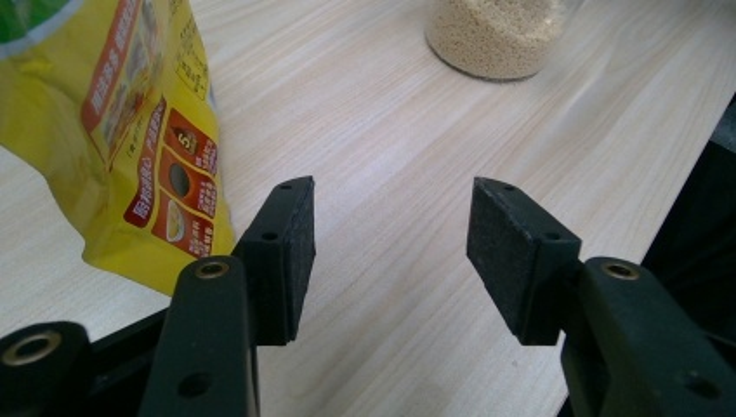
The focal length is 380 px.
**How far off is the spot at [627, 334] from the spot at [625, 56] in cm? Return JSON.**
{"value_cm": 26.1}

**Find the depth of the spot at [627, 334]. I need it in cm. Return JSON.**
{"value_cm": 5.7}

**Let me check the distance from the spot at [138, 138] to the spot at [585, 52]. I need it in cm. Return JSON.**
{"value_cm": 26.3}

**Please estimate how far the spot at [306, 141] lies from the spot at [341, 353]. I need it in cm. Return JSON.**
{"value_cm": 10.0}

**What is the depth value of the spot at [306, 141] in cm? Return JSON.**
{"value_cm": 18.5}

